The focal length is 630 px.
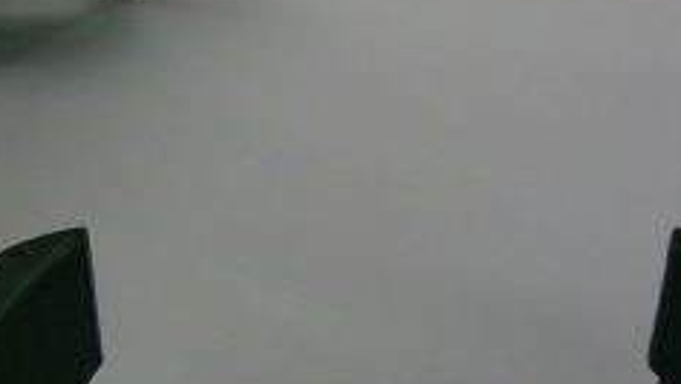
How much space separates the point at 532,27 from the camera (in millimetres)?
319

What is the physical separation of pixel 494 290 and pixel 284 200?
3.17 inches

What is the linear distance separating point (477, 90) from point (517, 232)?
0.296ft

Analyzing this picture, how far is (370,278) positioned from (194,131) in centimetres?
11.3

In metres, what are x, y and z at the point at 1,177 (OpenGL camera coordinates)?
(-0.136, 0.006, -0.246)

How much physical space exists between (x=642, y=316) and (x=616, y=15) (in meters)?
0.200

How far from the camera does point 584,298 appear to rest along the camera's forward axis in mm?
183

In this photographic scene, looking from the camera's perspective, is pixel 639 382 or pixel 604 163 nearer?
pixel 639 382

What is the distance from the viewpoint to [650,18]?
318mm

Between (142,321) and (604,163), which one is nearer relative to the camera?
(142,321)

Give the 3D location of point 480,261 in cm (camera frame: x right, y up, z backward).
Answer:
(4.3, -2.2, -19.7)

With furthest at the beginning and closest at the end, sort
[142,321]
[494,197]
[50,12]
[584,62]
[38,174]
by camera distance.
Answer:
1. [50,12]
2. [584,62]
3. [38,174]
4. [494,197]
5. [142,321]

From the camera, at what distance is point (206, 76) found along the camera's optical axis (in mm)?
300

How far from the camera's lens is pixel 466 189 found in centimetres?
22.5

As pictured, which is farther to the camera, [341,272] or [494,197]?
[494,197]

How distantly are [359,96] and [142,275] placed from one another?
12.6 cm

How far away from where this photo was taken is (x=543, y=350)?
6.69 inches

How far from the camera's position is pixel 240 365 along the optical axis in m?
0.171

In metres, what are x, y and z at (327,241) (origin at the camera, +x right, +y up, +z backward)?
(-0.004, -0.016, -0.208)

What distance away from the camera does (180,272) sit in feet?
0.656

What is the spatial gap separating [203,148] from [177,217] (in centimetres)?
4.3

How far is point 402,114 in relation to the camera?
26.5 cm

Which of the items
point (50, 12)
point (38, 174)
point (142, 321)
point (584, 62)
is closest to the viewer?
point (142, 321)
